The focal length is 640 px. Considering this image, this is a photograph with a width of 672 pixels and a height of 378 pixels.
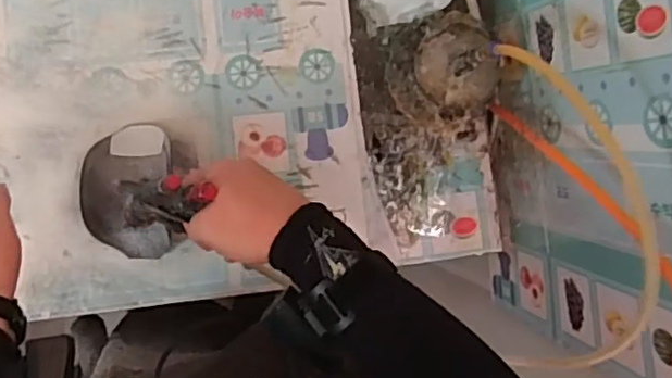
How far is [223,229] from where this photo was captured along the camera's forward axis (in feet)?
1.59

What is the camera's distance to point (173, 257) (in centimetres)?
69.2

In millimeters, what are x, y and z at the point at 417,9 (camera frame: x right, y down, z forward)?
(91, -205, 711)

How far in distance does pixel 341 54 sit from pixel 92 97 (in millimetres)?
283

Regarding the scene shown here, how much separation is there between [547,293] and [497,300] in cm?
15.0

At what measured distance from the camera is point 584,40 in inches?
22.12

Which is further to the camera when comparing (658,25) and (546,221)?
(546,221)

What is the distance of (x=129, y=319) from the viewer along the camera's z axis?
2.416ft

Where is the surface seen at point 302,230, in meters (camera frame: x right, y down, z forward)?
(-0.026, 0.030, 0.474)

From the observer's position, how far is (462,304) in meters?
0.90

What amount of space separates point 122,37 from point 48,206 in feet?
0.66

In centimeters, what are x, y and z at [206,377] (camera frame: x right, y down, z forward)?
(-9.8, 13.8, 48.3)

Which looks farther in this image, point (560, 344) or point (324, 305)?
point (560, 344)

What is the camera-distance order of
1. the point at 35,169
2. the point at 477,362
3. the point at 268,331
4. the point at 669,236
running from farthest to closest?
the point at 35,169, the point at 268,331, the point at 669,236, the point at 477,362

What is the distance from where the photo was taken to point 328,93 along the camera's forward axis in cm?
71.9

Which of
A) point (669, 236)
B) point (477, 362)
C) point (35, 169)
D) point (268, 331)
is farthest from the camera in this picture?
point (35, 169)

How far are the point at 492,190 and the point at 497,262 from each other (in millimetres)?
109

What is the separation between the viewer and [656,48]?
479 millimetres

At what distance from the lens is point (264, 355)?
55.0cm

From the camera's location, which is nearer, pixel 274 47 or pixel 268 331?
pixel 268 331

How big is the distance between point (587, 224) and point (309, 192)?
284mm

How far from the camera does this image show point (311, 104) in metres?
0.72

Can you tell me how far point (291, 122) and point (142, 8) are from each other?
211mm
